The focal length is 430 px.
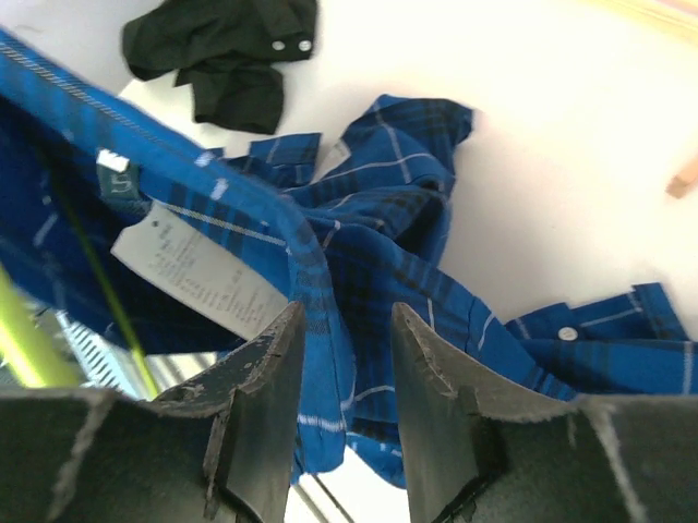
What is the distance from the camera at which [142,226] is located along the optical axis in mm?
198

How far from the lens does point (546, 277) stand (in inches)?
13.93

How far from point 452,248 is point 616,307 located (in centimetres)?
13.8

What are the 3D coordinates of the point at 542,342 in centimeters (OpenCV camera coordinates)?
(14.0, 6.0, 31.1)

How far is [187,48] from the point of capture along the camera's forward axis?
56.2 cm

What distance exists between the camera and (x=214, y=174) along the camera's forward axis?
0.565ft

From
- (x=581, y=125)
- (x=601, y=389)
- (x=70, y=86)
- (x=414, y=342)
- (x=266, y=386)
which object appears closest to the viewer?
(x=266, y=386)

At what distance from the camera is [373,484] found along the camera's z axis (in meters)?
0.341

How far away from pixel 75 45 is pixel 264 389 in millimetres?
805

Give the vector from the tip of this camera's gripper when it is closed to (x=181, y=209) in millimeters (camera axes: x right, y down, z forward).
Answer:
(-77, -41, 47)

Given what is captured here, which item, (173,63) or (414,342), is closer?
(414,342)

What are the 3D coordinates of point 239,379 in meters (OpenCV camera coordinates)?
(-0.022, 0.023, 0.082)

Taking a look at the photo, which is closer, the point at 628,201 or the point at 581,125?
the point at 628,201

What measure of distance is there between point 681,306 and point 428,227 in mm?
197

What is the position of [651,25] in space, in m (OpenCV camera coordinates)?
(0.287, -0.226, 0.405)

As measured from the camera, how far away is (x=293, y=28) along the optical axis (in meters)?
0.528

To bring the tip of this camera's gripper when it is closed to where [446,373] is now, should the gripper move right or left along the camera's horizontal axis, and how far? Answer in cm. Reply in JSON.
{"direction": "right", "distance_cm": 2.1}

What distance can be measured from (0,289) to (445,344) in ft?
0.432

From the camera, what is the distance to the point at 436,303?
0.212m

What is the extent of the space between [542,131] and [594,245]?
0.125 meters

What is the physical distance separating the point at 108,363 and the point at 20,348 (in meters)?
0.412

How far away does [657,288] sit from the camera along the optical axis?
0.316 meters

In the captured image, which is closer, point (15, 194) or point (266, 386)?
point (266, 386)

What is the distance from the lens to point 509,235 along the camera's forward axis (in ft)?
1.238

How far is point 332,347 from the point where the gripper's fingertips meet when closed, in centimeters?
4.4

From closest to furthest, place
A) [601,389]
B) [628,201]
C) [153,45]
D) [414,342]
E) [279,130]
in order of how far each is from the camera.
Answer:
[414,342], [601,389], [628,201], [279,130], [153,45]

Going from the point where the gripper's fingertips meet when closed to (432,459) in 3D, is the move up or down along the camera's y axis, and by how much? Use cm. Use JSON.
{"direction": "down", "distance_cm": 1.8}
